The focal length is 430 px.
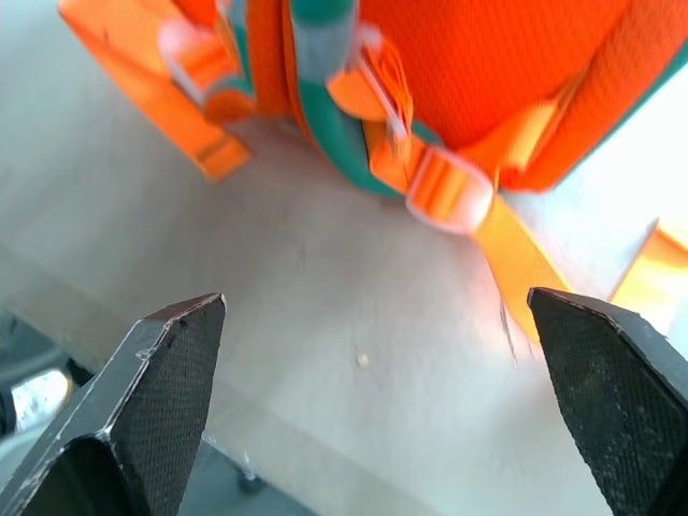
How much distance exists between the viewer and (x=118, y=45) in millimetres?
204

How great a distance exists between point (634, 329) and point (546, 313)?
0.084 feet

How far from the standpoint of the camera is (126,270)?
0.615 ft

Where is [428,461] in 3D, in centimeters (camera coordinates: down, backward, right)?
(7.5, -15.5, 3.3)

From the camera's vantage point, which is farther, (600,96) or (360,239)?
(360,239)

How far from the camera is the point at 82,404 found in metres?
0.061

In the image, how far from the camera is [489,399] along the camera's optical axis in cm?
16.2

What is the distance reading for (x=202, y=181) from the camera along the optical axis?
20.5 centimetres

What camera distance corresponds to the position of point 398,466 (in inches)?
6.11

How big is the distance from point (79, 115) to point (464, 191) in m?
0.203

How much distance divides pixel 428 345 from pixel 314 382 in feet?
0.157

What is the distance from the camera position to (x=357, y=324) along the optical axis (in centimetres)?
17.5

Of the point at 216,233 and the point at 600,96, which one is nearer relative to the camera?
the point at 600,96

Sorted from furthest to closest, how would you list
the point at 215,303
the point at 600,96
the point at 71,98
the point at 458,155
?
the point at 71,98, the point at 458,155, the point at 600,96, the point at 215,303

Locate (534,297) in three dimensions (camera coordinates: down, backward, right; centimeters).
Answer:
(0.9, -10.1, 4.7)

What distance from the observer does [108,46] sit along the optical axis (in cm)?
20.5

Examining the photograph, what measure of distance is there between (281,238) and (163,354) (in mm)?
122

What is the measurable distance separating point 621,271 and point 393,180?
0.361 feet

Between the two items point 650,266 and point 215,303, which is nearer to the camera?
point 215,303

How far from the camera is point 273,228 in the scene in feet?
0.629

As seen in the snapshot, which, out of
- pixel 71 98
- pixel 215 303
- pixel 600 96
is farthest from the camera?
pixel 71 98

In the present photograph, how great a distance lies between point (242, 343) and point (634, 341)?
0.137m

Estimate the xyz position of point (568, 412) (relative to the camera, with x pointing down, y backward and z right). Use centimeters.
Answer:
(3.2, -8.7, 4.7)
